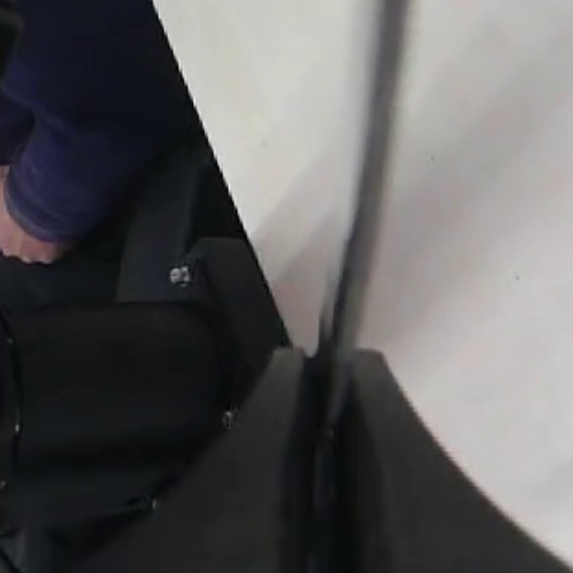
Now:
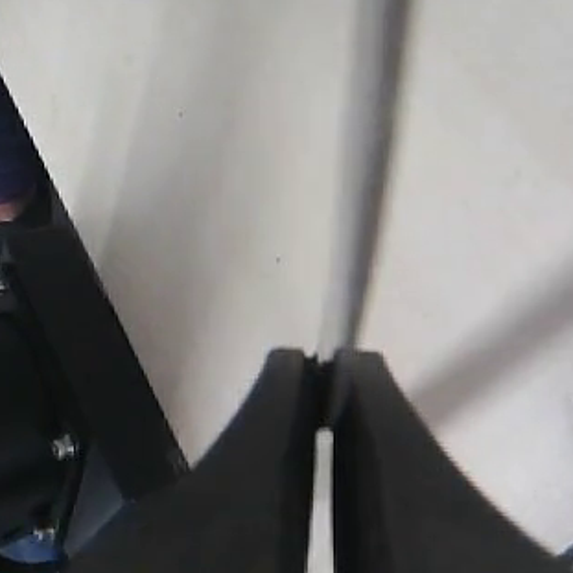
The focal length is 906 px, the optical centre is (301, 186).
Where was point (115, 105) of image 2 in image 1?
[345, 147]
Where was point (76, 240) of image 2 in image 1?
[254, 257]
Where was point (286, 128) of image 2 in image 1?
[558, 175]
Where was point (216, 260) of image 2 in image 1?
[437, 278]
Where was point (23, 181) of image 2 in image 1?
[90, 225]
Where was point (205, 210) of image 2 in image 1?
[436, 237]
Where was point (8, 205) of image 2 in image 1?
[53, 245]
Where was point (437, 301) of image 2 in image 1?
out of view
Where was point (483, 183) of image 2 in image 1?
out of view
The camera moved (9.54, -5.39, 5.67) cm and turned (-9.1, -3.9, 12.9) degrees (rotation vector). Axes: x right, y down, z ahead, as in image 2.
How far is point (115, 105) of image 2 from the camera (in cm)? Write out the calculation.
In image 1: (345, 147)
Lens distortion: small
With the camera's turn undone = (345, 147) rotated by (9.1, 3.9, -12.9) degrees = (382, -15)
Shift in x = 382 - 115 = 267 px
Pixels from centre = 382 - 301 = 81 px
Depth = (focal length × move right - pixels from centre × move ahead) / shift = (906 × 9.54 - 81 × 5.67) / 267 = (8643.24 - 459.27) / 267 = 8183.97 / 267 = 30.7 cm
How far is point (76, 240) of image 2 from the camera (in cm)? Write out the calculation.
In image 1: (254, 257)
Lens distortion: small
With the camera's turn undone = (254, 257) rotated by (9.1, 3.9, -12.9) degrees = (316, 116)
Shift in x = 316 - 76 = 240 px
Pixels from centre = 316 - 301 = 15 px
Depth = (focal length × move right - pixels from centre × move ahead) / shift = (906 × 9.54 - 15 × 5.67) / 240 = (8643.24 - 85.05) / 240 = 8558.19 / 240 = 35.7 cm
